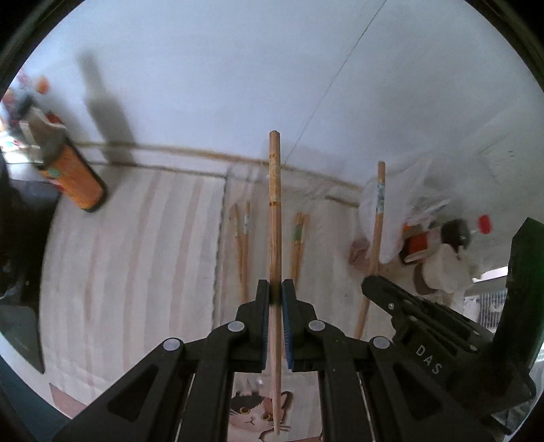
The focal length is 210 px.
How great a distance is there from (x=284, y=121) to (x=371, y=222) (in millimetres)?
191

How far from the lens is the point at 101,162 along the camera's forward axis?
295mm

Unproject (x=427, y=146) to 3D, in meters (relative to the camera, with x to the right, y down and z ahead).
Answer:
(0.228, -0.122, 0.217)

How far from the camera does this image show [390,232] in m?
0.277

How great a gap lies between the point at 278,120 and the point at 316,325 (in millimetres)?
241

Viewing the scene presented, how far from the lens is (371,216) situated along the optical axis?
285mm

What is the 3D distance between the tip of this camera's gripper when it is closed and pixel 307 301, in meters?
0.226

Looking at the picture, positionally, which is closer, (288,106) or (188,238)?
(288,106)

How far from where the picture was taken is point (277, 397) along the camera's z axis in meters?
0.128

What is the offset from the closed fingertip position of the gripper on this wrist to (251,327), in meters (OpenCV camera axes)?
(-0.007, 0.006, -0.052)

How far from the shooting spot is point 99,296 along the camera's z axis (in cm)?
23.8

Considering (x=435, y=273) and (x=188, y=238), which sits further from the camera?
(x=188, y=238)

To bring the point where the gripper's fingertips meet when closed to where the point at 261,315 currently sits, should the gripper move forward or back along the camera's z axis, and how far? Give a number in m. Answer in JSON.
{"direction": "back", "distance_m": 0.043}

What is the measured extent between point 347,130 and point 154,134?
28.6cm

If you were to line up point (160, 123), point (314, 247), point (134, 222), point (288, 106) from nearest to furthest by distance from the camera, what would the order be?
1. point (288, 106)
2. point (160, 123)
3. point (134, 222)
4. point (314, 247)

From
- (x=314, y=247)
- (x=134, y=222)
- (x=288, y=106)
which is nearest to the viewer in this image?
(x=288, y=106)

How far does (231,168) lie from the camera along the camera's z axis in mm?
331

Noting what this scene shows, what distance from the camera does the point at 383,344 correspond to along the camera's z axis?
0.204ft

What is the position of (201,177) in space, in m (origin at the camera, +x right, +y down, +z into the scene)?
(-0.120, -0.093, 0.344)

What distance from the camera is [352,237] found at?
0.389 meters

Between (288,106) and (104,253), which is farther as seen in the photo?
(104,253)

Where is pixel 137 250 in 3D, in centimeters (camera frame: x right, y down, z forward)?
(-21.0, 3.3, 28.1)

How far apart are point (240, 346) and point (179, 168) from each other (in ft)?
1.102

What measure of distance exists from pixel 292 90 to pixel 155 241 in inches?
11.33

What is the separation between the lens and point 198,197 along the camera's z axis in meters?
0.333

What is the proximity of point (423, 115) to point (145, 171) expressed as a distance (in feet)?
1.449

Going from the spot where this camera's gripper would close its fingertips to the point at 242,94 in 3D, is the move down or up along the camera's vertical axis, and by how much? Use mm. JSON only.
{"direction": "up", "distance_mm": 192}
